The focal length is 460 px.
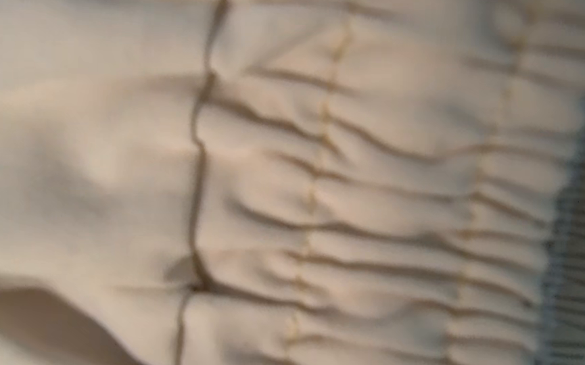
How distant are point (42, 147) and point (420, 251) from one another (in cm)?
6.2

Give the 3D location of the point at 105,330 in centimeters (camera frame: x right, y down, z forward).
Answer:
(-3.2, 2.4, 7.3)

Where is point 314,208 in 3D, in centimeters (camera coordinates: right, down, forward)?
(0.3, 0.4, 6.4)

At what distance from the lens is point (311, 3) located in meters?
0.065

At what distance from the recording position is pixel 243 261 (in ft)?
0.217

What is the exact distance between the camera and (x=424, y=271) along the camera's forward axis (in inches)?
2.50

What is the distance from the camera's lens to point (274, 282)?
65 millimetres

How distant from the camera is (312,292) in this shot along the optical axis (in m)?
0.064

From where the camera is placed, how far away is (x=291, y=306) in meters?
0.065

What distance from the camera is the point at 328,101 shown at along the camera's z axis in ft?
0.212

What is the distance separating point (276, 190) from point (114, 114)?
0.092ft

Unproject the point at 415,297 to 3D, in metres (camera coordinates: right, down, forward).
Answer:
(0.017, 0.015, 0.063)

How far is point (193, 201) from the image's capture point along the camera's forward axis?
6.8cm

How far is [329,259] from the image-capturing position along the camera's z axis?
0.210 feet

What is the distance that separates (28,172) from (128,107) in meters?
0.021

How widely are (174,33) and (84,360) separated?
0.169ft

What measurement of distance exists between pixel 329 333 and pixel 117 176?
0.040 metres

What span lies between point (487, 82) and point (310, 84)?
0.023 metres
